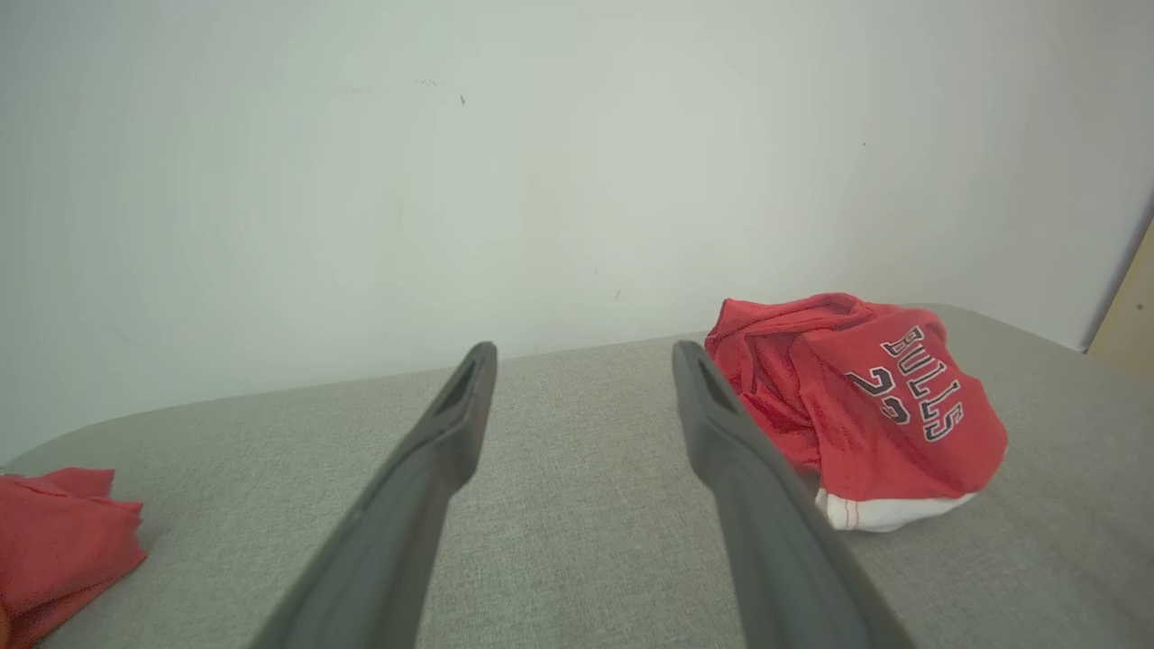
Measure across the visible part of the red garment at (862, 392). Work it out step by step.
Physical span ≈ 14.7 cm
Edge pixels: (798, 300), (944, 510)
Apparent span = sqrt((944 - 798)^2 + (510 - 300)^2) = 256 px
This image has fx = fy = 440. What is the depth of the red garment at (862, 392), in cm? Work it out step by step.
Depth = focal length * physical span / apparent span = 440 * 14.7 / 256 = 25.3 cm
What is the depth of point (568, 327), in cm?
62.4
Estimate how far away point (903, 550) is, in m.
0.23
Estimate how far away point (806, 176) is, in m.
0.63
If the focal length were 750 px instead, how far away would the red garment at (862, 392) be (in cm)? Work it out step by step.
Depth = focal length * physical span / apparent span = 750 * 14.7 / 256 = 43.1 cm
